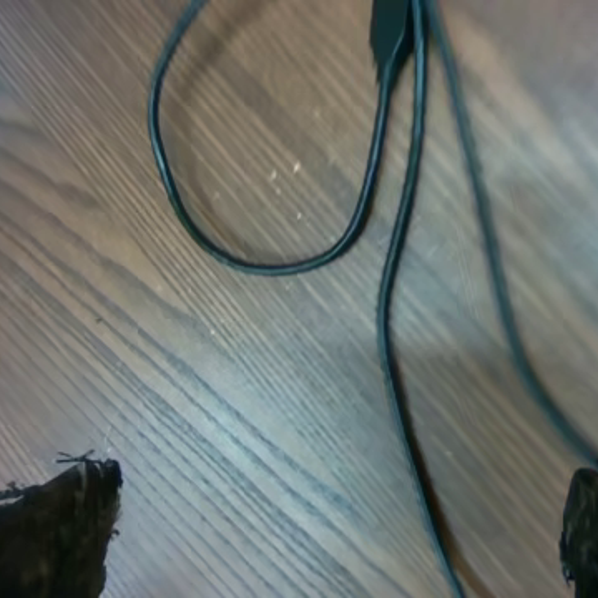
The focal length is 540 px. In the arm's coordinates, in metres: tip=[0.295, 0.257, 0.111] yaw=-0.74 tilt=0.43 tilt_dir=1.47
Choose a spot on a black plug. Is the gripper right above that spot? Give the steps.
Black plug: at (396, 52)
Spot straight below the gripper: (428, 359)
Offset right in the picture ≈ -0.014 m
Offset up in the picture ≈ 0.117 m
Picture right, in the arm's axes = (cos(yaw), sin(yaw)) = (cos(-0.74), sin(-0.74)) = (0.738, -0.674)
Picture up, in the arm's axes = (-sin(yaw), cos(yaw)) = (0.674, 0.738)
Move = offset right × picture right + offset up × picture up = -0.014 × (0.738, -0.674) + 0.117 × (0.674, 0.738) = (0.069, 0.096) m
Target = tip + move = (0.295, 0.257) + (0.069, 0.096) = (0.364, 0.353) m
Distance to move = √(0.069² + 0.096²) = 0.118 m
Lined up (within 0.02 m)? 0.118 ≥ 0.02, so no
